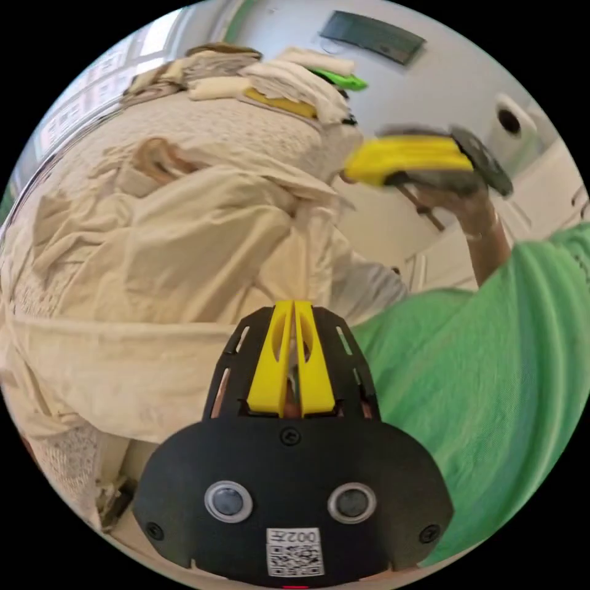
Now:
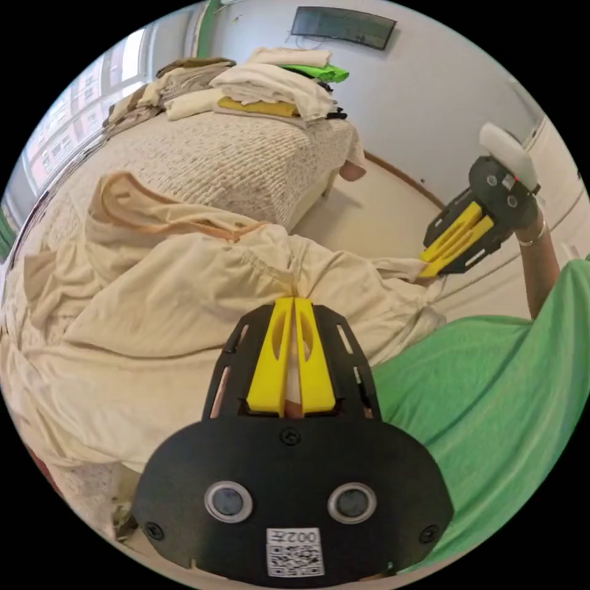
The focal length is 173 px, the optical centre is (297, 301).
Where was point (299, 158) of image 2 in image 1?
[310, 156]
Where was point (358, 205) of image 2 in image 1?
[353, 207]
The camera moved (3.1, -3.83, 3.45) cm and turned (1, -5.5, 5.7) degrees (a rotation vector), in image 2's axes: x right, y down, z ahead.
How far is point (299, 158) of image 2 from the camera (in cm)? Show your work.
Match in image 1: (310, 156)
Lens distortion: too large to triangulate
Depth by eye ≈ 37.4 cm
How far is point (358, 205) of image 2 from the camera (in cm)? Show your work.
Match in image 1: (353, 207)
Lens distortion: too large to triangulate
Depth by eye ≈ 111.5 cm
